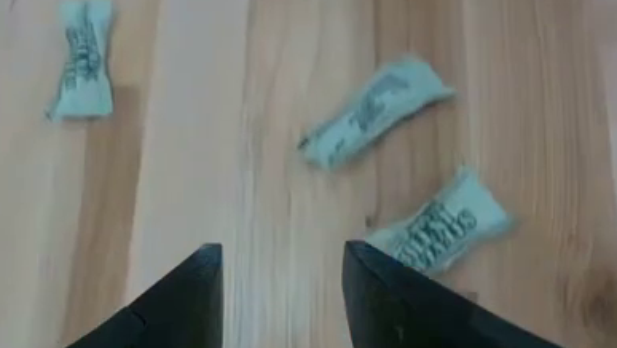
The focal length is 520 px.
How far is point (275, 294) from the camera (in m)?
0.191
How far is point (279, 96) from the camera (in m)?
0.212
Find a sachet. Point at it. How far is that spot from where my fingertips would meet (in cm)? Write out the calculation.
Where the fingertips would meet: at (289, 266), depth ~ 11.0 cm
Sachet: at (434, 222), depth ~ 17.2 cm
Forward = object depth - fingertip depth = 17.2 - 11.0 = 6.2 cm
Right of the fingertips ~ 5.4 cm
Down from the fingertips ~ -0.4 cm
Distance = sqrt(forward**2 + right**2 + down**2) = sqrt(6.2**2 + 5.4**2 + (-0.4)**2) = 8.2 cm
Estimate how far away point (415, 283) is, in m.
0.084
